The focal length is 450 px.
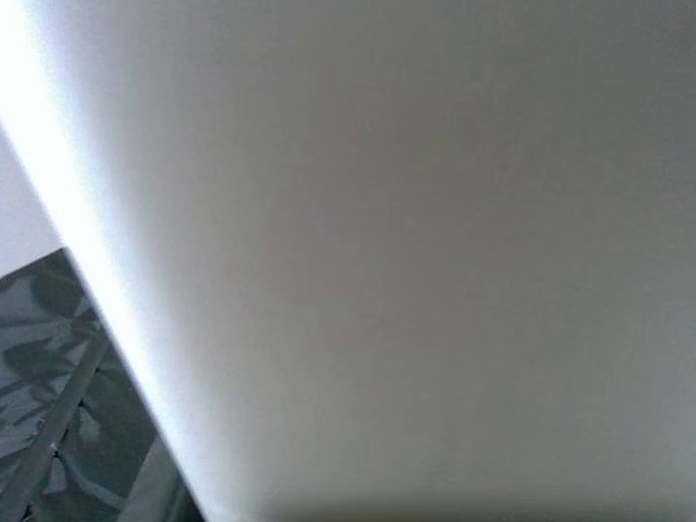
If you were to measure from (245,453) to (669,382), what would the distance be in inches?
2.08

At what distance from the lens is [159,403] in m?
0.061

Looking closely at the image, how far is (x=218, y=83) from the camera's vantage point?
0.138ft

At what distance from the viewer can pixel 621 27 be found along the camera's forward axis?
0.034 meters

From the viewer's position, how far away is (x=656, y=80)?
35 millimetres

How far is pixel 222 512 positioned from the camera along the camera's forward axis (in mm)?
69

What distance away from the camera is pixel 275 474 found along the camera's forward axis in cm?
6.5

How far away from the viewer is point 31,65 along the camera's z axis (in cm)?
3.3

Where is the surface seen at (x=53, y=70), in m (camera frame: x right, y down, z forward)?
(-0.021, -0.013, 0.031)

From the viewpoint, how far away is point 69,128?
0.110 feet

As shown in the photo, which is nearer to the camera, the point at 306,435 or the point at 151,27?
the point at 151,27

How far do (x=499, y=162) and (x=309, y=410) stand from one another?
0.038 m

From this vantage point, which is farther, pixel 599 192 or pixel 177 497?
pixel 177 497

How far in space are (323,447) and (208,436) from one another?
1.6 cm

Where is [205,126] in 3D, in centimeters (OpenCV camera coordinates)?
(-1.4, -1.3, 4.3)

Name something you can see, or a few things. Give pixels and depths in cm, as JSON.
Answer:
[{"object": "white panel", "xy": [415, 273], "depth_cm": 4.8}]
